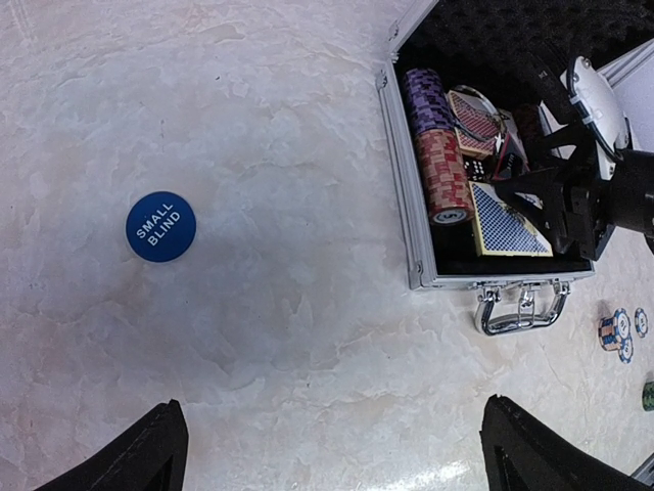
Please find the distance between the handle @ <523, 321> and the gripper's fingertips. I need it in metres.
0.237 metres

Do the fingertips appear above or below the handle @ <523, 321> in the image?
below

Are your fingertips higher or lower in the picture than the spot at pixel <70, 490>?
higher

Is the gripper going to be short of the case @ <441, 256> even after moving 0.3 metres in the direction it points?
no

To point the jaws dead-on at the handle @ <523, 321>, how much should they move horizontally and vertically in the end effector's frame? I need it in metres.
right by 0.163 metres, then down by 0.087 metres

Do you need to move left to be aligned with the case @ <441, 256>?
no

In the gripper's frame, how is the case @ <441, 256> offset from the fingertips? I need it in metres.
right by 0.079 metres, then down by 0.027 metres, then forward by 0.155 metres

